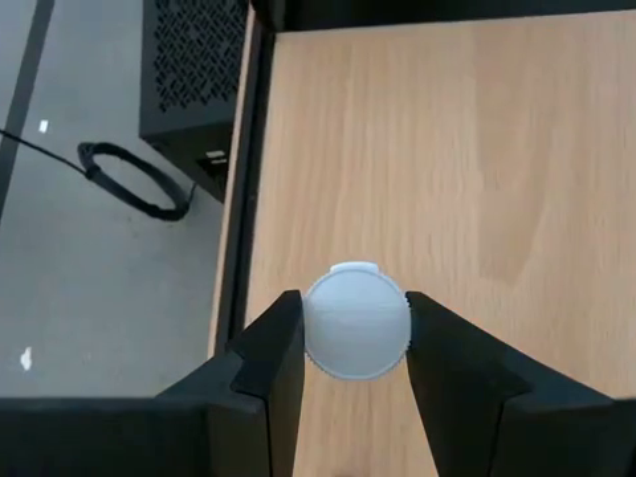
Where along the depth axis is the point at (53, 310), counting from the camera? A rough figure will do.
Approximately 118 cm
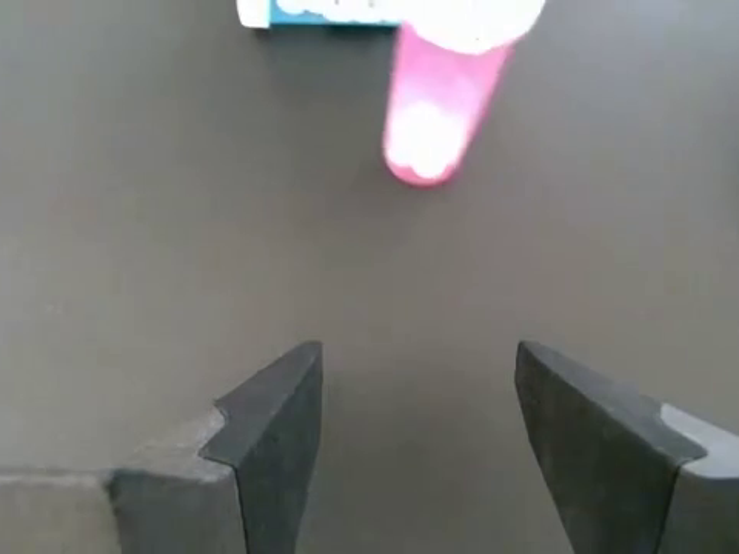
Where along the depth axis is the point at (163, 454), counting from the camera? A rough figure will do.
Approximately 6 cm
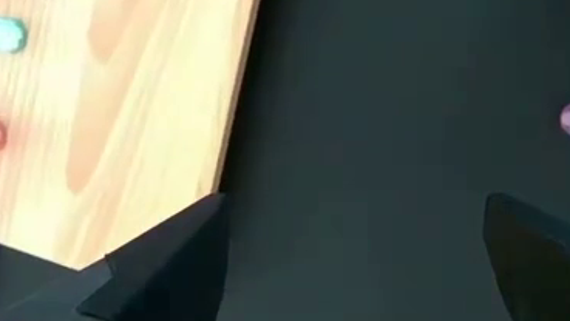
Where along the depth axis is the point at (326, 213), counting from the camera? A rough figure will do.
Approximately 35 cm
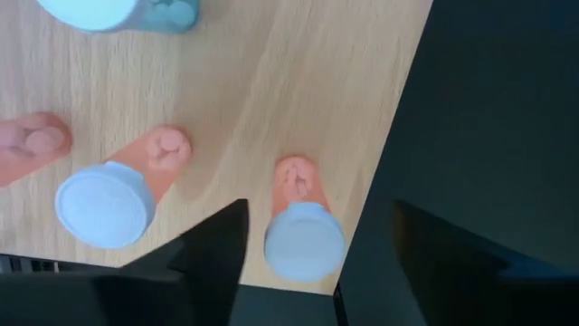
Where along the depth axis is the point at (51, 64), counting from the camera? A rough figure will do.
Approximately 12 cm
